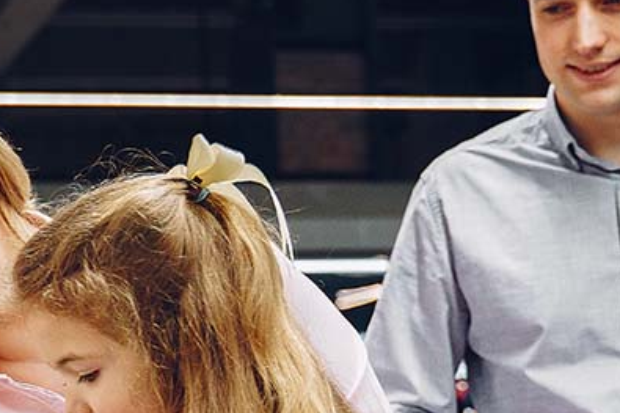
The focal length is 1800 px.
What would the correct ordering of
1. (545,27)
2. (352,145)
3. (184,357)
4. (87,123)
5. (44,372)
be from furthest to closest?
1. (87,123)
2. (352,145)
3. (545,27)
4. (44,372)
5. (184,357)

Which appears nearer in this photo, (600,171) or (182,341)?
(182,341)

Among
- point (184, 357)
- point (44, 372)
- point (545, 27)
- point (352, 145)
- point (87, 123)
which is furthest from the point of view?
point (87, 123)

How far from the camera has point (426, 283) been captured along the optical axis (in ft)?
7.57

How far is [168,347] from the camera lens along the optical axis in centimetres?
159

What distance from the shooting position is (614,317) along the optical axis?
223 centimetres

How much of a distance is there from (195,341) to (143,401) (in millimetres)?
71

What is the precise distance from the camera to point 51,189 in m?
6.86

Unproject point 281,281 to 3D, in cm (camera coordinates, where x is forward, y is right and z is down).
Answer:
(164, -3, 7)

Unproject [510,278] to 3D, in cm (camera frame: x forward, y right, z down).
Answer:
(225, 25, 9)

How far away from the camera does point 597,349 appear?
2222 mm

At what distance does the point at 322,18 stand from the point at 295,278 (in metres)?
7.25

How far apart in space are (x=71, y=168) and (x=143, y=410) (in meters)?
10.3

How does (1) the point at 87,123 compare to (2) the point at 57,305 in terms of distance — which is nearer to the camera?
(2) the point at 57,305

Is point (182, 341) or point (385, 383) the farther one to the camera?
point (385, 383)

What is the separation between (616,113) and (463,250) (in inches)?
9.8

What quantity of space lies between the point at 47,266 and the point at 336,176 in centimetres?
780

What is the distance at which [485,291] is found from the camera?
2.27 m

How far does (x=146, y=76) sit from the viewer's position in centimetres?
1166

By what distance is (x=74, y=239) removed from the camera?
1.63 meters

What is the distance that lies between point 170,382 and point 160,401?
0.02 meters

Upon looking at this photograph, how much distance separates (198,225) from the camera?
5.40ft

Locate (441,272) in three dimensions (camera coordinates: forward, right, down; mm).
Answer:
(2303, 167, 84)
